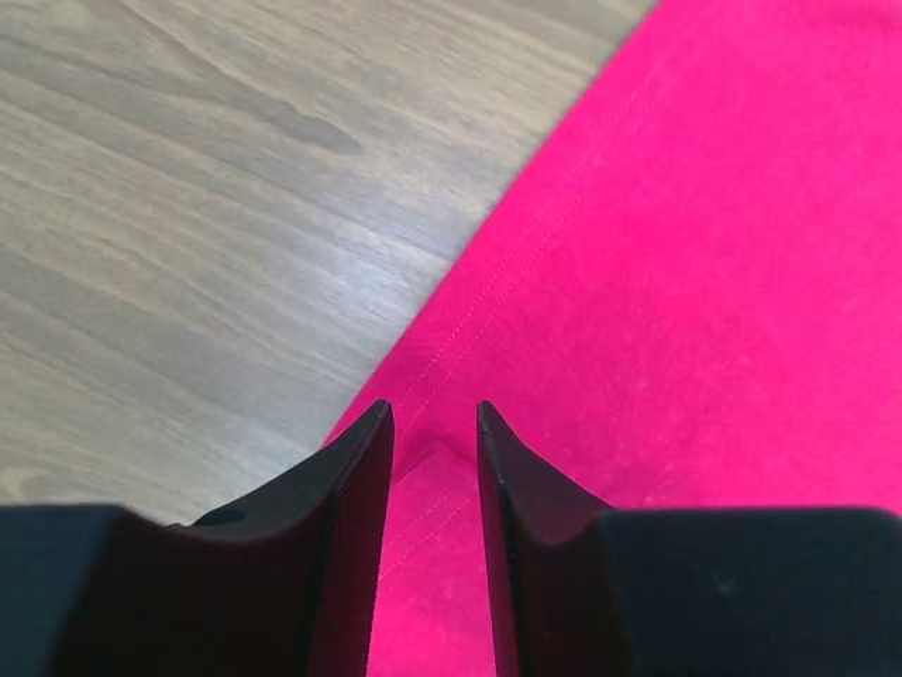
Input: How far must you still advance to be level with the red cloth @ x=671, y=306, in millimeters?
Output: about 50 millimeters
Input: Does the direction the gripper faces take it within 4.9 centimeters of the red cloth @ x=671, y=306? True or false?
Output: false
